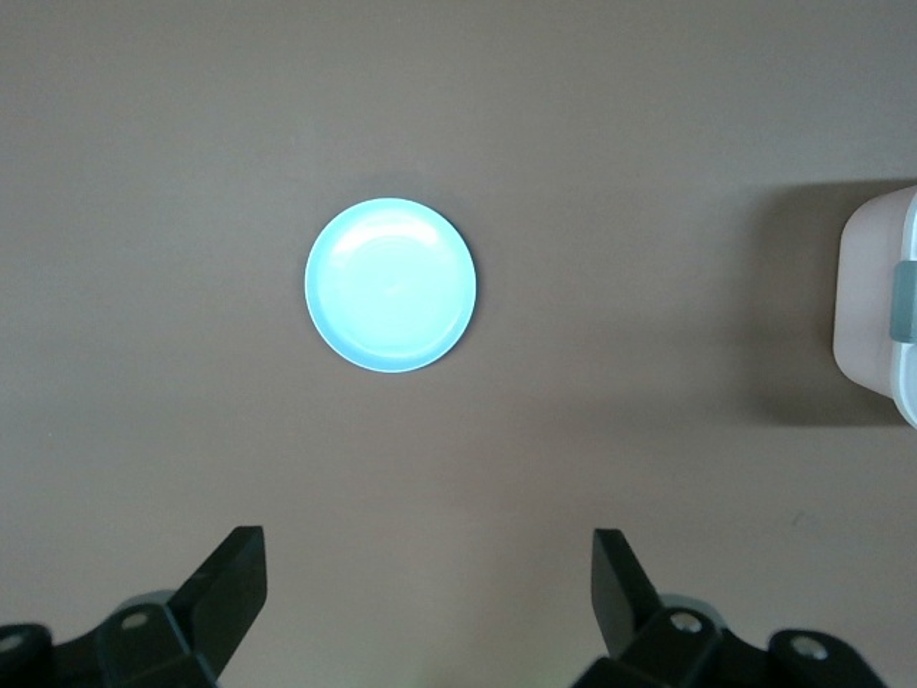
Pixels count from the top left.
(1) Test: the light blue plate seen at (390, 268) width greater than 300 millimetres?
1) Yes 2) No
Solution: 2) No
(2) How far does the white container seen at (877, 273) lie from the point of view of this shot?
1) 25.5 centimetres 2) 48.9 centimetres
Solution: 2) 48.9 centimetres
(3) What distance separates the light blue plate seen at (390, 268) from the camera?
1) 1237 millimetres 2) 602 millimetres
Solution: 2) 602 millimetres
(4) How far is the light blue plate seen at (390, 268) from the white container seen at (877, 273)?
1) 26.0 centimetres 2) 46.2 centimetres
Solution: 2) 46.2 centimetres
